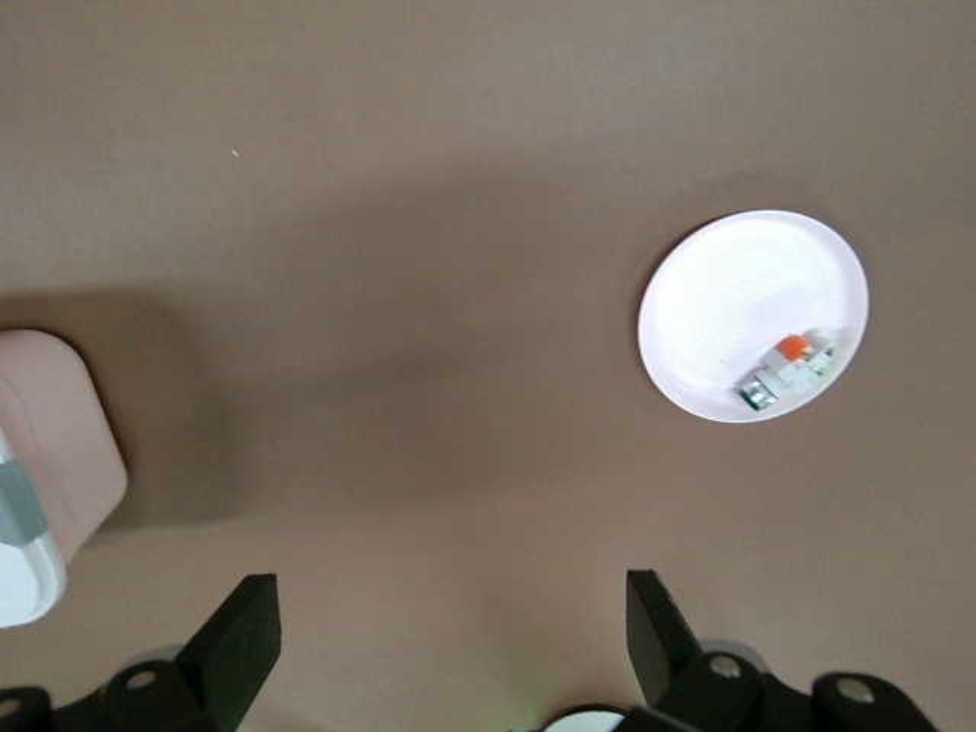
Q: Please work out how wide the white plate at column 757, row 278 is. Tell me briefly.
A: The white plate at column 757, row 278: about 18.5 centimetres.
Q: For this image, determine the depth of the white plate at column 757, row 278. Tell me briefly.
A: Somewhere near 48.8 centimetres.
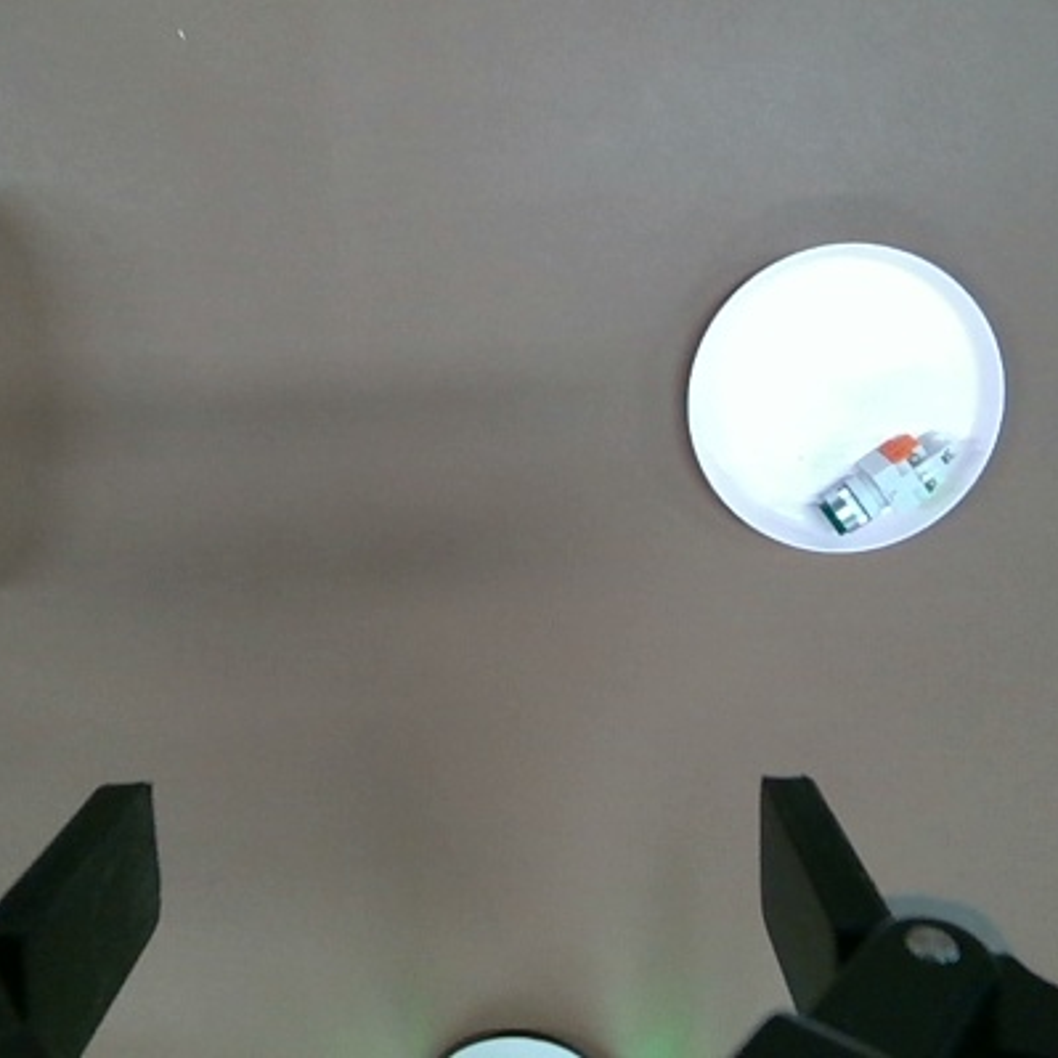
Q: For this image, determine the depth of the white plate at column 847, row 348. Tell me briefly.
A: Somewhere near 61.2 centimetres.
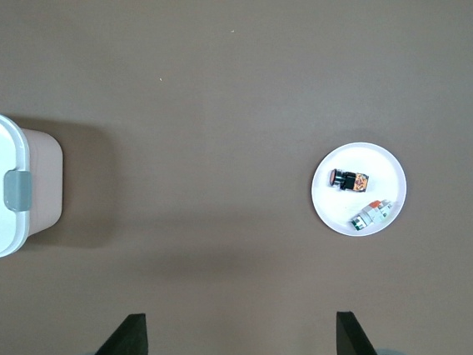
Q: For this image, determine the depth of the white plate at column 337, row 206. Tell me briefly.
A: Somewhere near 65.1 centimetres.
